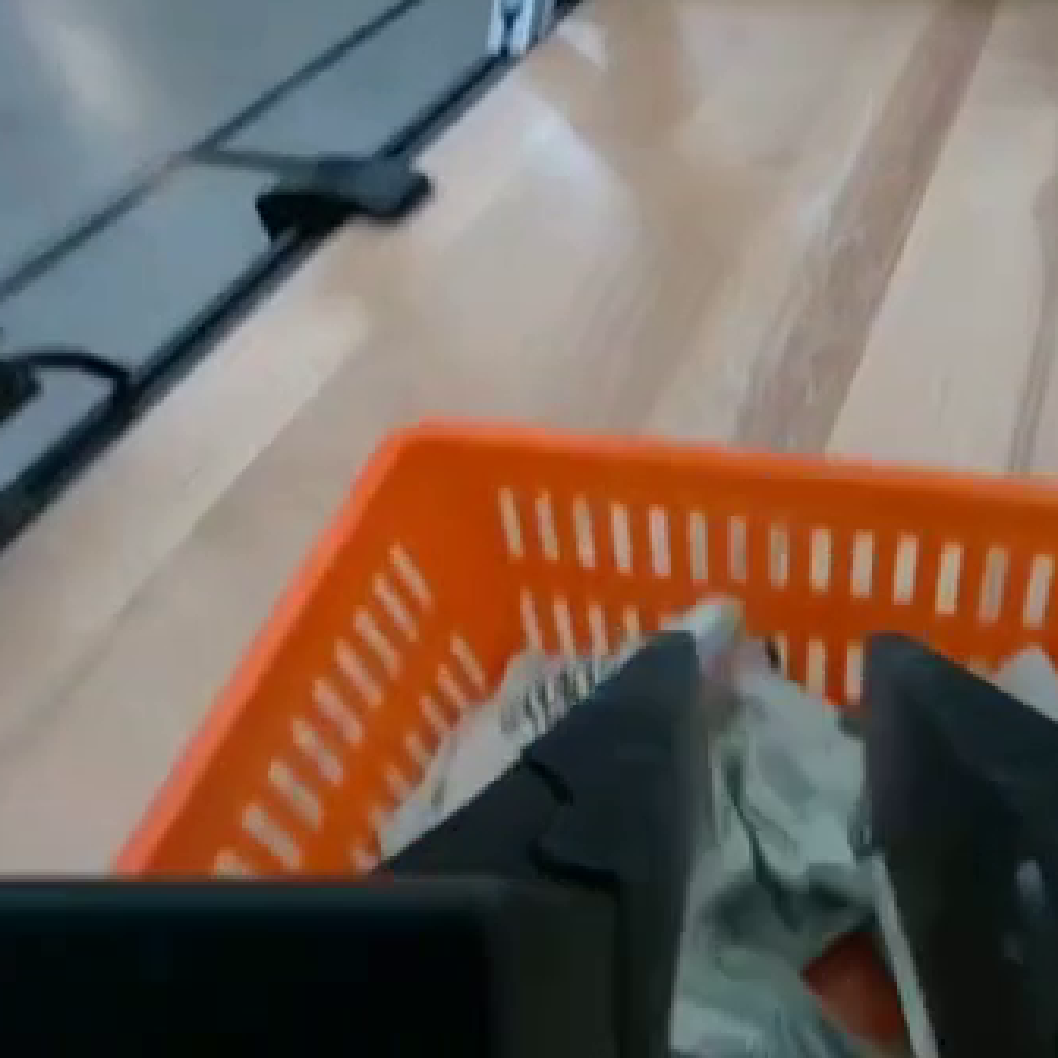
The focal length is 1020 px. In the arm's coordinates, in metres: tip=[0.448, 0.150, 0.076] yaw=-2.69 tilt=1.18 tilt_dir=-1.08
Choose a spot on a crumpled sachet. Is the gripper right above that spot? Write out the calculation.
Crumpled sachet: at (763, 791)
Where the gripper would land: (792, 946)
Offset right in the image ≈ -0.003 m
Offset up in the image ≈ 0.025 m
Image right, in the arm's axes = (cos(yaw), sin(yaw)) = (cos(-2.69), sin(-2.69)) = (-0.900, -0.436)
Image up, in the arm's axes = (-sin(yaw), cos(yaw)) = (0.436, -0.900)
Move = offset right × image right + offset up × image up = -0.003 × (-0.900, -0.436) + 0.025 × (0.436, -0.900) = (0.014, -0.021) m
Goal = tip + move = (0.448, 0.150) + (0.014, -0.021) = (0.462, 0.129) m
Distance to move = √(0.014² + (-0.021)²) = 0.025 m
Lined up (within 0.02 m)? 0.025 ≥ 0.02, so no
